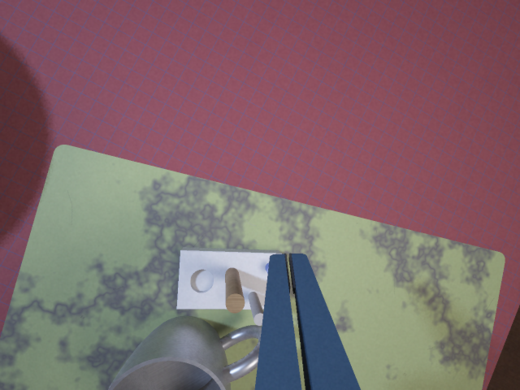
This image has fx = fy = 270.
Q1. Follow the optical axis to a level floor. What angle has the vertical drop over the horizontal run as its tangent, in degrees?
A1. 82°

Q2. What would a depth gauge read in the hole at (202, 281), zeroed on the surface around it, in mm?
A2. 5 mm

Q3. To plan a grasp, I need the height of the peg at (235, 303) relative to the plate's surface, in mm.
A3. 68 mm

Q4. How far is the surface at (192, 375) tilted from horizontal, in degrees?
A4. 0°

